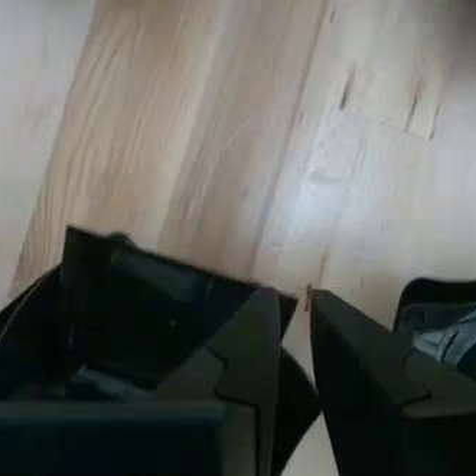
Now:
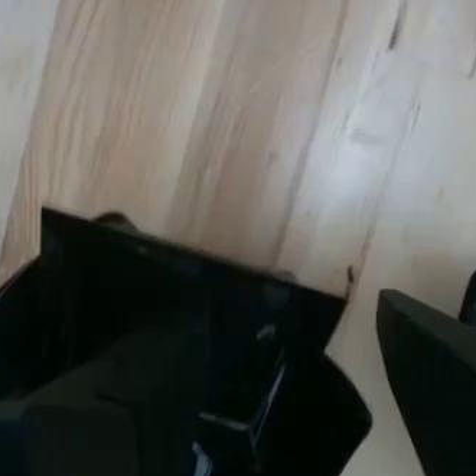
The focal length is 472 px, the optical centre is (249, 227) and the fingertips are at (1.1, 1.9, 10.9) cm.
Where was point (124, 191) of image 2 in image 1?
[124, 217]
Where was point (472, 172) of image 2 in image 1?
[408, 206]
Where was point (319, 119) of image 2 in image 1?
[284, 163]
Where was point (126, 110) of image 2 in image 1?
[127, 152]
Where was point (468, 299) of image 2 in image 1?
[399, 307]
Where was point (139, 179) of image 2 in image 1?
[136, 208]
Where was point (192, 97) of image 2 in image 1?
[181, 143]
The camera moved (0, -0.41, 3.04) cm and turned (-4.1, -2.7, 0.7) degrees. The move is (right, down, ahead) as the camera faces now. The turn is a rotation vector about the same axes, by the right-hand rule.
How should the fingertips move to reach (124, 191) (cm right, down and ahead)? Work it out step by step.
In image 1: (124, 217)
Lens distortion: small
Corrected for the turn = (124, 217) rotated by (4.1, 2.7, -0.7) degrees = (147, 185)
Disparity in x = 147 - 124 = 23 px
Pixels from centre = 147 - 249 = -102 px
Depth = (focal length × move right - pixels from centre × move ahead) / disparity = (472 × 0 - (-102) × 3.04) / 23 = (0 - (-310.08)) / 23 = 310.08 / 23 = 13.5 cm
Right of the camera = (x - centre x) × depth / focal length = (124 - 249) × 13.5 / 472 = -3.6 cm
Down from the camera = (y - centre y) × depth / focal length = (191 - 227) × 13.5 / 472 = -1.0 cm
Offset = (right, down, depth) - fingertips = (-3.6, -1.0, 13.5) - (1.1, 1.9, 10.9) = (-4.7, -2.9, 2.6) cm
Between the fingers? no
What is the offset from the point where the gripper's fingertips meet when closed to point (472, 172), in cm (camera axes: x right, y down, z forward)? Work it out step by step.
In image 1: (408, 206)
Lens distortion: small
Corrected for the turn = (408, 206) rotated by (4.1, 2.7, -0.7) degrees = (434, 169)
Disparity in x = 434 - 472 = -38 px
Pixels from centre = 434 - 249 = 185 px
Depth = (focal length × move right - pixels from centre × move ahead) / disparity = (472 × 0 - 185 × 3.04) / (-38) = (0 - 562.4) / (-38) = -562.4 / (-38) = 14.8 cm
Right of the camera = (x - centre x) × depth / focal length = (472 - 249) × 14.8 / 472 = 7.0 cm
Down from the camera = (y - centre y) × depth / focal length = (172 - 227) × 14.8 / 472 = -1.7 cm
Offset = (right, down, depth) - fingertips = (7.0, -1.7, 14.8) - (1.1, 1.9, 10.9) = (5.9, -3.6, 3.9) cm
Between the fingers? no
